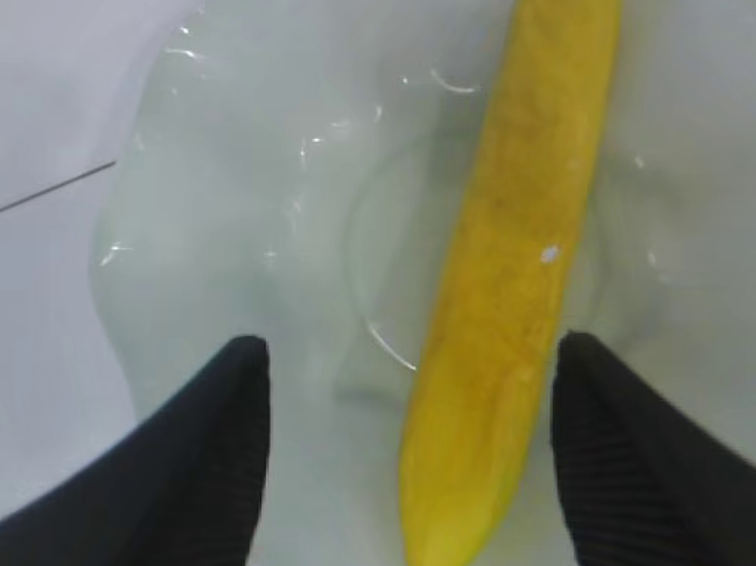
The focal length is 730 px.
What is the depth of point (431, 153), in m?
0.257
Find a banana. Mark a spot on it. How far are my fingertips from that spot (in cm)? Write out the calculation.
Where the fingertips would meet: pixel (410, 386), depth ≈ 12.0 cm
Banana: pixel (525, 233), depth ≈ 20.7 cm
Forward = object depth - fingertip depth = 20.7 - 12.0 = 8.7 cm
Right of the fingertips ≈ 3.4 cm
Down from the fingertips ≈ -2.0 cm
Straight-line distance = sqrt(forward^2 + right^2 + down^2) = sqrt(8.7^2 + 3.4^2 + (-2.0)^2) = 9.6 cm
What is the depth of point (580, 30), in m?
0.220
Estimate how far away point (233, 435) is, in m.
0.098
